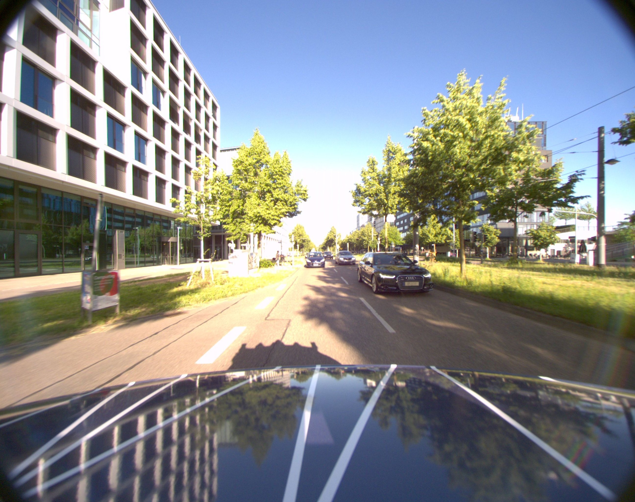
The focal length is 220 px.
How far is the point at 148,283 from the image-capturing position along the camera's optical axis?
13209mm

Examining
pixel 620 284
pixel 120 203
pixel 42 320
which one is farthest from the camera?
pixel 120 203

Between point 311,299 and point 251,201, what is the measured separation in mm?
10898

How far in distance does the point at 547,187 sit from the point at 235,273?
2275 centimetres

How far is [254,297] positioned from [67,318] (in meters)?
4.90

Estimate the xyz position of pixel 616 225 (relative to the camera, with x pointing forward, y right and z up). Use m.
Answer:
(44.81, 59.78, 5.63)

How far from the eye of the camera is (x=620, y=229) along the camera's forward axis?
43438 mm

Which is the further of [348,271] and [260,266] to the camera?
[260,266]

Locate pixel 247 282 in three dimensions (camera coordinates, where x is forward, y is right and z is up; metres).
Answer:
(11.40, -3.64, -1.48)

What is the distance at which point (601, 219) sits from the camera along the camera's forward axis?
13.3m

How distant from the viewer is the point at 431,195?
29.0 ft

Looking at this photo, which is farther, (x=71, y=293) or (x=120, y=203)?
(x=120, y=203)

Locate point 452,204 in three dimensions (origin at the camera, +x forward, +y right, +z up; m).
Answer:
(8.40, 5.05, 1.86)

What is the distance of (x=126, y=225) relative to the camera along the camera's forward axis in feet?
74.5

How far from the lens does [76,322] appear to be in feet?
18.3

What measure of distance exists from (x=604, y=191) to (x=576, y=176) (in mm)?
2592

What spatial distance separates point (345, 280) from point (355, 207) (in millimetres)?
9848

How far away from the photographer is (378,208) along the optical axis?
57.0 feet

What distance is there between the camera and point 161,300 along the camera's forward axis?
766cm

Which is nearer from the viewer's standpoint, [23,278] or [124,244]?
[23,278]

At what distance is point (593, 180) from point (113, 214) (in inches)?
1462

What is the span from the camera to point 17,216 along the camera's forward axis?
14503mm

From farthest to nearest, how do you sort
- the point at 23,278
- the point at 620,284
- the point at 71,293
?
1. the point at 23,278
2. the point at 71,293
3. the point at 620,284
